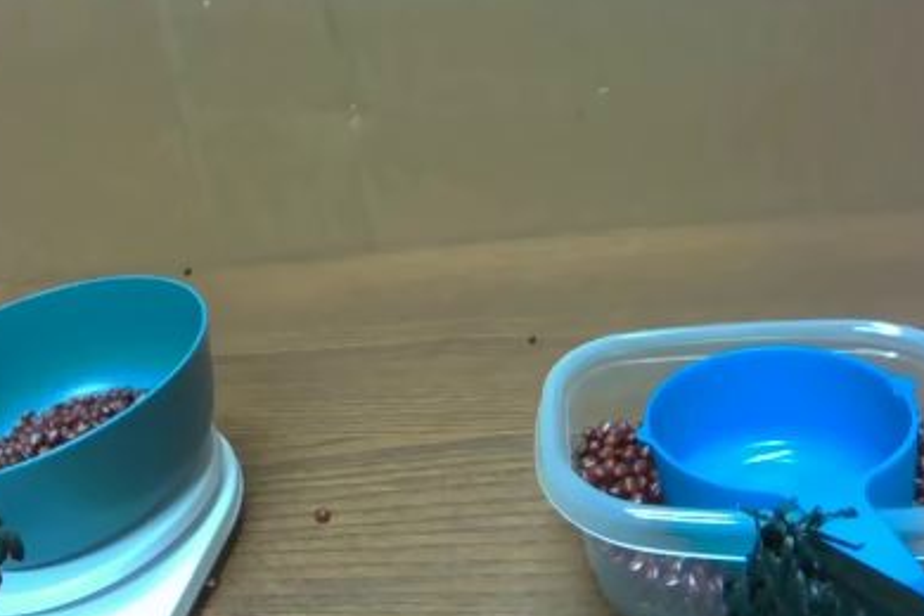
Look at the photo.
[request] How far would my fingertips travel in a straight line to get to the scale at x=93, y=612?
[reply] roughly 264 mm
[request] Which way should the end effector shift to line up with the bowl at x=110, y=332, left or right?
[reply] left
[request] gripper pushed 700 mm where it points... still short of the bowl at x=110, y=332? (Y/N)
[reply] N
[request] how much further does the gripper need to advance to be level with the blue scoop at x=778, y=425
[reply] roughly 184 mm
[request] Relative to my fingertips, how far to the side is the blue scoop at x=778, y=425?
[reply] right: 160 mm
